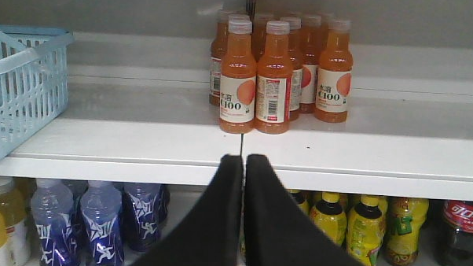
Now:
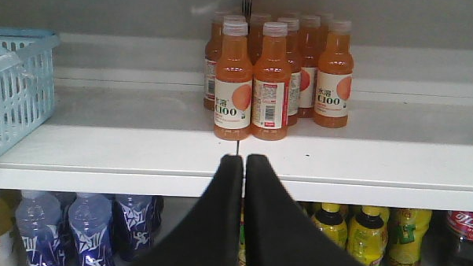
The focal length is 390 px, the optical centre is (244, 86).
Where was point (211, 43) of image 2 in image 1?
[217, 42]
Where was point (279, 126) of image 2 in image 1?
[281, 120]
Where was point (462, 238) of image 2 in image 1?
[458, 230]
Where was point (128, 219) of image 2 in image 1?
[137, 209]
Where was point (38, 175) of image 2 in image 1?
[54, 164]
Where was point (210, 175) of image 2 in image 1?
[215, 166]
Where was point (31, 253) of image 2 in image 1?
[45, 240]
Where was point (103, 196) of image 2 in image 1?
[114, 186]
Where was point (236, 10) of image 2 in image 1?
[240, 10]
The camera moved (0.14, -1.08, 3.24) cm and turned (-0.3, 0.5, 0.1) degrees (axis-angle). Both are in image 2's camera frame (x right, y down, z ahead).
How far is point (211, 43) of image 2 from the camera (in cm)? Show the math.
Match in image 1: (217, 42)
Lens distortion: small
Without the rotation = (217, 42) rotated by (0.3, -0.5, -0.1) degrees = (213, 40)
Parallax in y = 40 - 43 = -3 px, too small to triangulate
Depth by eye: about 74.6 cm
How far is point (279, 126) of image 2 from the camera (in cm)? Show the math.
Match in image 1: (281, 120)
Lens distortion: small
Without the rotation = (281, 120) rotated by (0.3, -0.5, -0.1) degrees = (278, 118)
Parallax in y = 118 - 126 = -8 px, too small to triangulate
Depth by eye: about 66.0 cm
